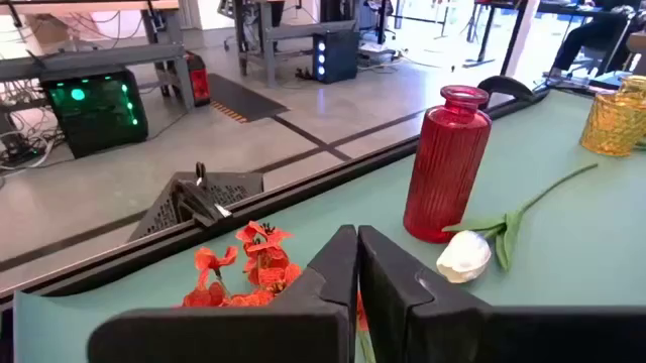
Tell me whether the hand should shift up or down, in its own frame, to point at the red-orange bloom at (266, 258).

down

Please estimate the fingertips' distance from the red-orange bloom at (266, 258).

11.5 centimetres

